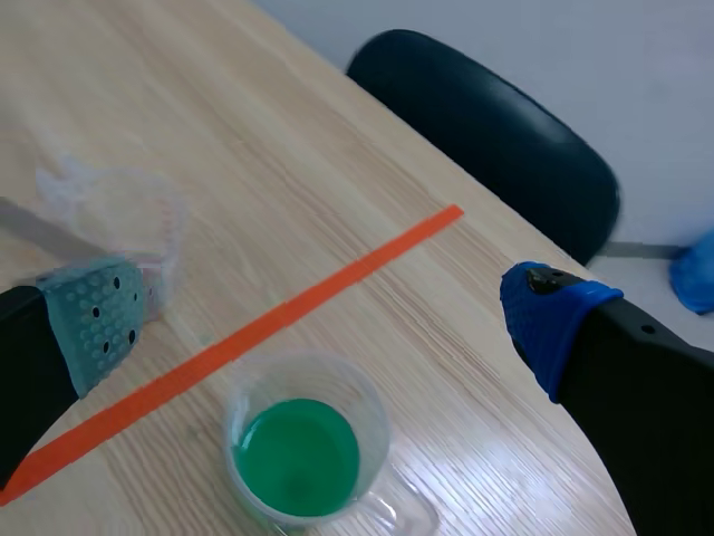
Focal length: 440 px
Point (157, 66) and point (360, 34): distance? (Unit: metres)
About 0.459 m apart.
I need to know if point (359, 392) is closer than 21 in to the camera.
Yes
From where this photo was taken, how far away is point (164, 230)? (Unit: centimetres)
Around 35.6 cm.
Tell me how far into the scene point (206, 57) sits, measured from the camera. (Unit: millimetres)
Around 577 mm.
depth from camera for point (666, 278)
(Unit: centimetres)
165.0 cm.
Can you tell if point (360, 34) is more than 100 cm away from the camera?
No
